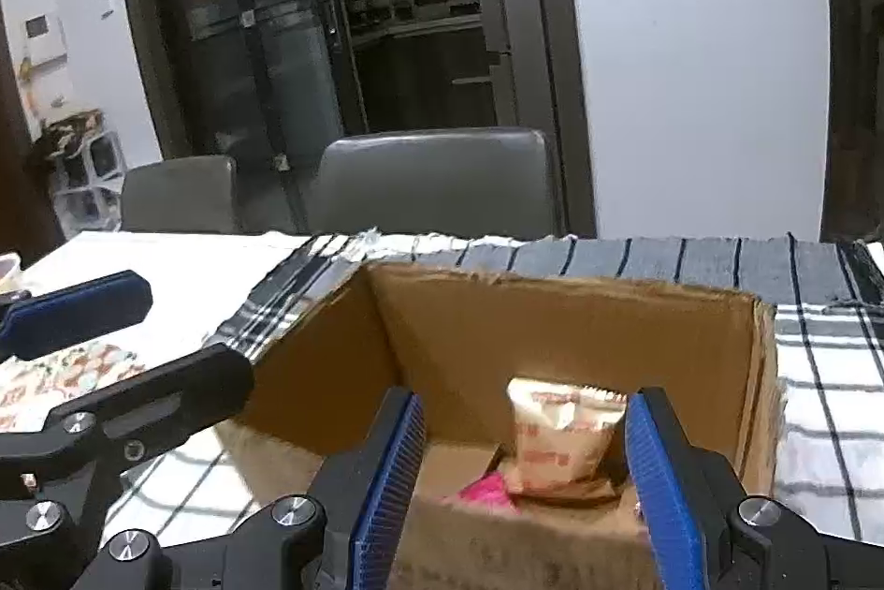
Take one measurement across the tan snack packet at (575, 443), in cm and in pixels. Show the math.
Actual size ≈ 5.6 cm
Edges: (514, 439), (611, 446)
Size in the image = sqrt((611 - 514)^2 + (446 - 439)^2) = 97 px
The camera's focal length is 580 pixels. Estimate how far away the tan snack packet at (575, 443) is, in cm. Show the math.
Distance = focal length * actual size / size in the image = 580 * 5.6 / 97 = 33.5 cm
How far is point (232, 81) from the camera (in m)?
1.751
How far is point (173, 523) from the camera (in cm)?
33.9
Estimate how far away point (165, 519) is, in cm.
34.2
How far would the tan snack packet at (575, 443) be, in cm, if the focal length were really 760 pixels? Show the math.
Distance = focal length * actual size / size in the image = 760 * 5.6 / 97 = 43.9 cm
